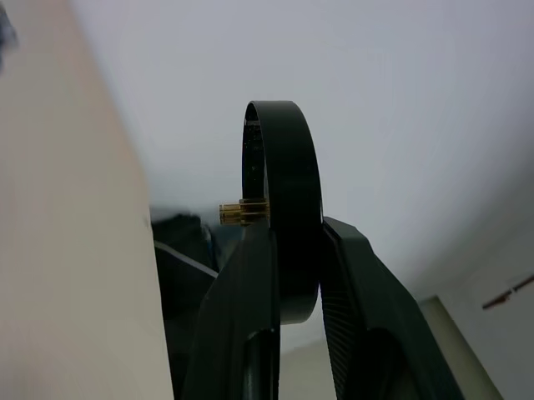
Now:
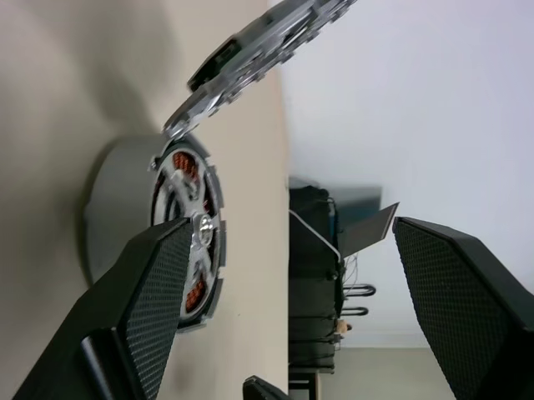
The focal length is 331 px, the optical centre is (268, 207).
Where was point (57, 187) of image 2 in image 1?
out of view
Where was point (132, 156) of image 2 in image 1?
out of view
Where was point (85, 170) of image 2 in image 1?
out of view
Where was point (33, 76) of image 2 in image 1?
out of view
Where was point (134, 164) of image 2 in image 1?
out of view
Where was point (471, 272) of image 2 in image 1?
on the gripper
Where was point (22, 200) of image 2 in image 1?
out of view
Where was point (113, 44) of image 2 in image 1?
out of view
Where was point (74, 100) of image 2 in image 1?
out of view
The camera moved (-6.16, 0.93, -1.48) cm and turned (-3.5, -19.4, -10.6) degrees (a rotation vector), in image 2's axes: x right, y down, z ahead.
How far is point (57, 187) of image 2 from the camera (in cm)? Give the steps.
Match in image 1: out of view, so can't triangulate
Depth ≈ 11.6 cm
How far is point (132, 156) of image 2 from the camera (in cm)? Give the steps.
Match in image 1: out of view, so can't triangulate
Depth ≈ 12.9 cm
